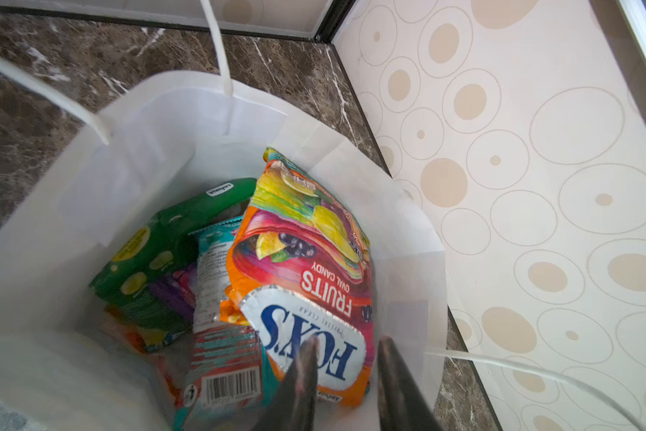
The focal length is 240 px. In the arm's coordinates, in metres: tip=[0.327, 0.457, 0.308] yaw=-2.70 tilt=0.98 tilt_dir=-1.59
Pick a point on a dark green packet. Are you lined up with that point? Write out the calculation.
Dark green packet: at (150, 255)
Spot straight below the gripper: (294, 339)
Gap right in the picture ≈ -0.079 m
Gap up in the picture ≈ 0.051 m
Picture right, in the arm's axes = (cos(yaw), sin(yaw)) = (cos(-2.70), sin(-2.70)) = (-0.904, -0.427)
Picture up, in the arm's axes = (-sin(yaw), cos(yaw)) = (0.427, -0.904)
Move = gap right * picture right + gap up * picture up = -0.079 * (-0.904, -0.427) + 0.051 * (0.427, -0.904) = (0.093, -0.012) m
Goal = tip + move = (0.327, 0.457) + (0.093, -0.012) = (0.420, 0.445) m
Distance to move = sqrt(0.093^2 + (-0.012)^2) = 0.094 m
Lined up (within 0.02 m)? 0.094 >= 0.02, so no
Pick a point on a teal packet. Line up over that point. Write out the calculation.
Teal packet: at (221, 335)
Spot straight below the gripper: (294, 339)
Gap right in the picture ≈ -0.027 m
Gap up in the picture ≈ -0.001 m
Picture right, in the arm's axes = (cos(yaw), sin(yaw)) = (cos(-2.70), sin(-2.70)) = (-0.904, -0.427)
Picture up, in the arm's axes = (-sin(yaw), cos(yaw)) = (0.427, -0.904)
Move = gap right * picture right + gap up * picture up = -0.027 * (-0.904, -0.427) + (-0.001) * (0.427, -0.904) = (0.024, 0.012) m
Goal = tip + move = (0.327, 0.457) + (0.024, 0.012) = (0.351, 0.469) m
Distance to move = sqrt(0.024^2 + 0.012^2) = 0.027 m
Lined up to begin with (within 0.02 m)? 0.027 >= 0.02, so no
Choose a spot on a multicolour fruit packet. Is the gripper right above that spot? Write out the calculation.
Multicolour fruit packet: at (300, 259)
Spot straight below the gripper: (294, 339)
Gap right in the picture ≈ 0.000 m
Gap up in the picture ≈ 0.041 m
Picture right, in the arm's axes = (cos(yaw), sin(yaw)) = (cos(-2.70), sin(-2.70)) = (-0.904, -0.427)
Picture up, in the arm's axes = (-sin(yaw), cos(yaw)) = (0.427, -0.904)
Move = gap right * picture right + gap up * picture up = 0.000 * (-0.904, -0.427) + 0.041 * (0.427, -0.904) = (0.018, -0.037) m
Goal = tip + move = (0.327, 0.457) + (0.018, -0.037) = (0.345, 0.420) m
Distance to move = sqrt(0.018^2 + (-0.037)^2) = 0.041 m
Lined up (within 0.02 m)? 0.041 >= 0.02, so no
